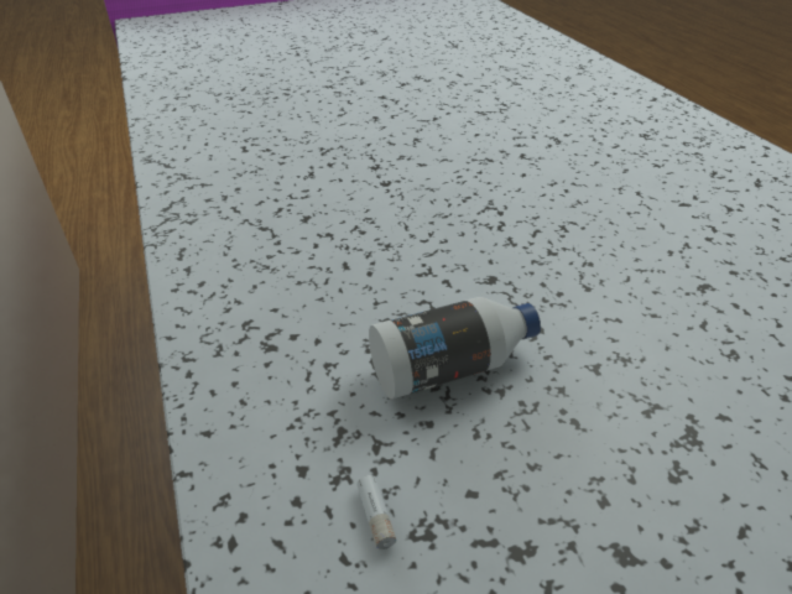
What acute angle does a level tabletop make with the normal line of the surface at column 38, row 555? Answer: 0 deg
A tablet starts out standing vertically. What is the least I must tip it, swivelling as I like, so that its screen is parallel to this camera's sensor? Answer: 40 deg
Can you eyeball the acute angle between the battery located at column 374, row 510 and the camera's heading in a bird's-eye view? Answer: 17 deg
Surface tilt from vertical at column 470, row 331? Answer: 55 deg
